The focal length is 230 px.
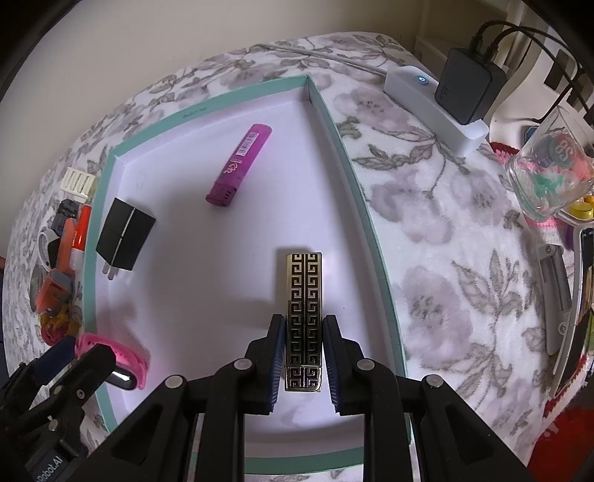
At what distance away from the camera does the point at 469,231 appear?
142 millimetres

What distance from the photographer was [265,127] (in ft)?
0.55

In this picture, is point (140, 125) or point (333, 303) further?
point (140, 125)

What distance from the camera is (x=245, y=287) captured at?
0.478 ft

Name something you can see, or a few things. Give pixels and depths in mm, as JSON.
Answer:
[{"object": "upright gold-and-black patterned case", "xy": [303, 315], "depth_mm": 122}]

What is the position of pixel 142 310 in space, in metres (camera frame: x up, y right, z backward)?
(-0.039, -0.128, -0.149)

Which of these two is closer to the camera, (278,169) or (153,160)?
(278,169)

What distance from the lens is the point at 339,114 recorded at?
0.18 m

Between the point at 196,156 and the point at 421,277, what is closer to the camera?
the point at 421,277

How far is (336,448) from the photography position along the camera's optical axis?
0.12 metres

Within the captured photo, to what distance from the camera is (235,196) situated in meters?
0.16

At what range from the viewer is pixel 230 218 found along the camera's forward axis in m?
0.16

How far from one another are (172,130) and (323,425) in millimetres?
291

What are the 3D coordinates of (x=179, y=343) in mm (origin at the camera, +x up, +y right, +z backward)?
(-60, -88, -140)

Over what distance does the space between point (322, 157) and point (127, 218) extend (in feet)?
0.53

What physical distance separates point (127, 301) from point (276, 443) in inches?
6.42

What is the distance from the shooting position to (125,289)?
0.15m

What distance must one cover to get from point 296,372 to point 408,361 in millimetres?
73
